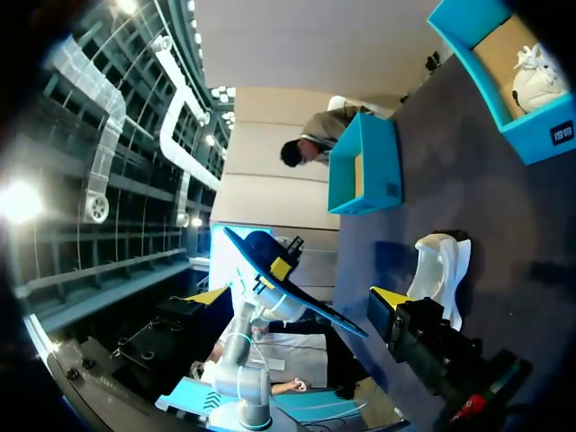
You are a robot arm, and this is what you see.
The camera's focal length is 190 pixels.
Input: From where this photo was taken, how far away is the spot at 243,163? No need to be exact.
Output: About 229 cm
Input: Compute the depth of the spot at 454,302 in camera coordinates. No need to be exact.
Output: About 26 cm
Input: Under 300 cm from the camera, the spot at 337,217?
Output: Yes
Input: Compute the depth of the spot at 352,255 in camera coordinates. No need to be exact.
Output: About 88 cm
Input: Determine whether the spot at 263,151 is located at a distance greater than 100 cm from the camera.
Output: Yes
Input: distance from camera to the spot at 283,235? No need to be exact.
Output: About 209 cm
